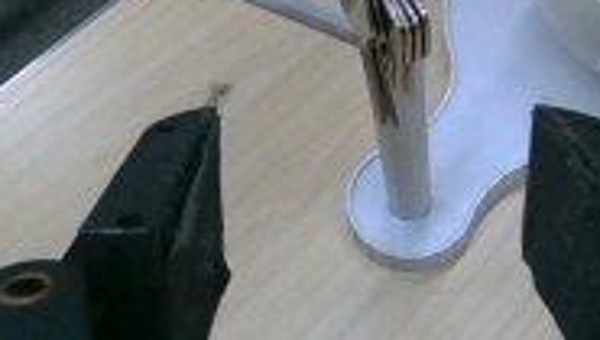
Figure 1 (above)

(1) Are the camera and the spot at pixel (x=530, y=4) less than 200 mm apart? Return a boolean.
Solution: False
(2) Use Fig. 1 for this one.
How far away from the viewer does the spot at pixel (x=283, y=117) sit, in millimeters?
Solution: The spot at pixel (x=283, y=117) lies at roughly 371 mm from the camera.
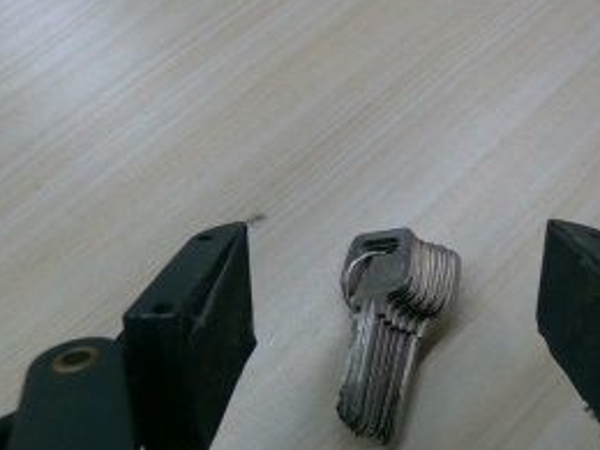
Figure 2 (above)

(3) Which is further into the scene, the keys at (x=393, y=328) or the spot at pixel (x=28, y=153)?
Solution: Of the pair the keys at (x=393, y=328) and the spot at pixel (x=28, y=153), the one farther out is the spot at pixel (x=28, y=153).
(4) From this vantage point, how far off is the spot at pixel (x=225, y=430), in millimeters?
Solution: In this image, the depth of the spot at pixel (x=225, y=430) is roughly 138 mm.
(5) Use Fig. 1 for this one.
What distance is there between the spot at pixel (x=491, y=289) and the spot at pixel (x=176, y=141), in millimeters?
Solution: The 3D distance between the spot at pixel (x=491, y=289) and the spot at pixel (x=176, y=141) comes to 246 mm.
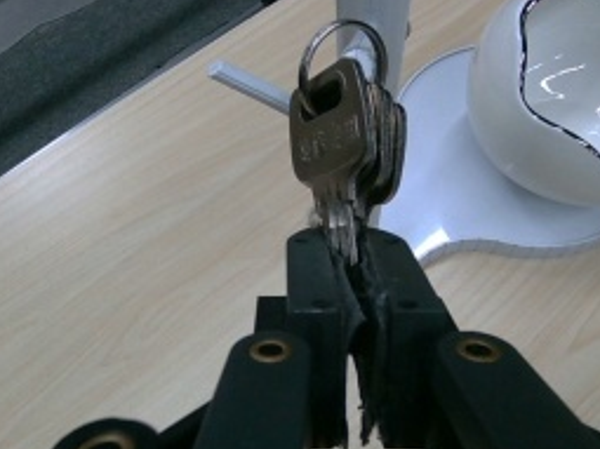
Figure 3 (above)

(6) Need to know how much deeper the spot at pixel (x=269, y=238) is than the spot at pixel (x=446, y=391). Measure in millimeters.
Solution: From the viewpoint, the spot at pixel (x=269, y=238) is farther than the spot at pixel (x=446, y=391) by approximately 261 mm.
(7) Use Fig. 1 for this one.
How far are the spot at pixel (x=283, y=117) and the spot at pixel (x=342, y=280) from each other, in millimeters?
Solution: The distance separating the spot at pixel (x=283, y=117) and the spot at pixel (x=342, y=280) is roughly 94 mm.
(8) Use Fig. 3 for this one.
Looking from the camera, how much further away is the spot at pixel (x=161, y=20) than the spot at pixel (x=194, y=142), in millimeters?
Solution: The spot at pixel (x=161, y=20) sits deeper in the scene than the spot at pixel (x=194, y=142), by 1079 mm.
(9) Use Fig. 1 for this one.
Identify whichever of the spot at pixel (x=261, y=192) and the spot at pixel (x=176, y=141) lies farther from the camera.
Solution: Comparing how far the spot at pixel (x=261, y=192) and the spot at pixel (x=176, y=141) are from the camera, the farther is the spot at pixel (x=261, y=192).
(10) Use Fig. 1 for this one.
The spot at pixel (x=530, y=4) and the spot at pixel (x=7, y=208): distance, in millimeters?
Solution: The spot at pixel (x=7, y=208) lies at a distance from the spot at pixel (x=530, y=4) of about 294 mm.
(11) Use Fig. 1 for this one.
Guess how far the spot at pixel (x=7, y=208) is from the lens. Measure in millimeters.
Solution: The spot at pixel (x=7, y=208) appears at a camera distance of 375 mm.
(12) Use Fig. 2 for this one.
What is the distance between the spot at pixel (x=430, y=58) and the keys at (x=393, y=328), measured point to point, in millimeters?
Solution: The real-world distance between the spot at pixel (x=430, y=58) and the keys at (x=393, y=328) is approximately 101 mm.
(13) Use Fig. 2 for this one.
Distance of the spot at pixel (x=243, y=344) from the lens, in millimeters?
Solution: The camera sees the spot at pixel (x=243, y=344) at a depth of 95 mm.
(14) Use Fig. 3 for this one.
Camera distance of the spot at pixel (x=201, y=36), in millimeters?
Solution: Measured from the camera, the spot at pixel (x=201, y=36) is 1412 mm away.
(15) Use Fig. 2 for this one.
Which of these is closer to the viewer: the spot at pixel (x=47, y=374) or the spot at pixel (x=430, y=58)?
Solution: Between the spot at pixel (x=430, y=58) and the spot at pixel (x=47, y=374), the nearer to the camera turns out to be the spot at pixel (x=47, y=374).
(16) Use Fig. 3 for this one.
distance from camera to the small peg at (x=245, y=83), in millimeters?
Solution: In camera coordinates, the small peg at (x=245, y=83) has a depth of 179 mm.
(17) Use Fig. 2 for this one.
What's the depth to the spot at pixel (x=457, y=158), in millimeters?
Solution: From where the picture was taken, the spot at pixel (x=457, y=158) is about 155 mm away.
